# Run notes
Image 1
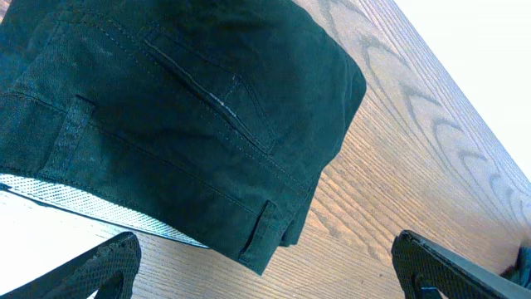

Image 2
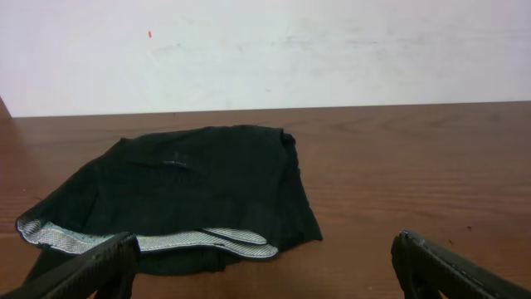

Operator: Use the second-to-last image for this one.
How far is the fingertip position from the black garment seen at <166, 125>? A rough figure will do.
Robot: 13 centimeters
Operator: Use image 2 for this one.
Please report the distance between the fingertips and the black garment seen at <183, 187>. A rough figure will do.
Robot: 22 centimeters
